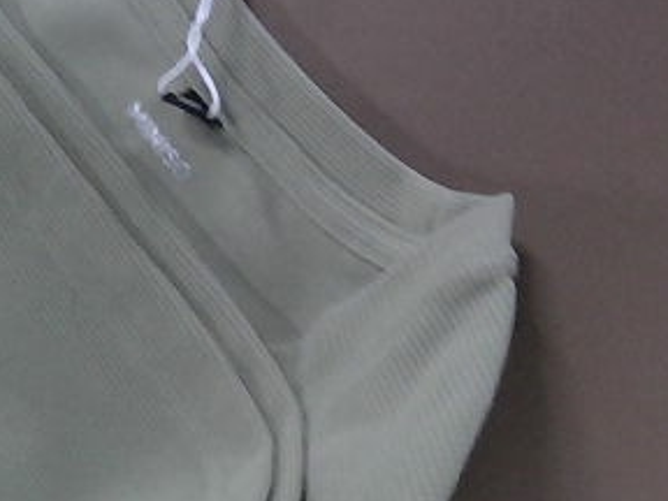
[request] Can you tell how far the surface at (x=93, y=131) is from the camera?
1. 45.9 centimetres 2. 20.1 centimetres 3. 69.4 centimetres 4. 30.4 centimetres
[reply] 4
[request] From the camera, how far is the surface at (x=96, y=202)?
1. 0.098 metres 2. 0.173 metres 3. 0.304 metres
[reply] 3
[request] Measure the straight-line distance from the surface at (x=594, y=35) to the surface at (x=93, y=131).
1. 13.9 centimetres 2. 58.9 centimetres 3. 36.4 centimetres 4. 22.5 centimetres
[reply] 1
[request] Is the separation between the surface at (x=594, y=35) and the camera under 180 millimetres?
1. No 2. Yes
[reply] 1
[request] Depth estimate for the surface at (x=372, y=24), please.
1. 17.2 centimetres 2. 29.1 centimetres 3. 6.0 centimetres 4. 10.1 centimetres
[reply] 2
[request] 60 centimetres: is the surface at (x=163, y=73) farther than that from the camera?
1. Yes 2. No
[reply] 2
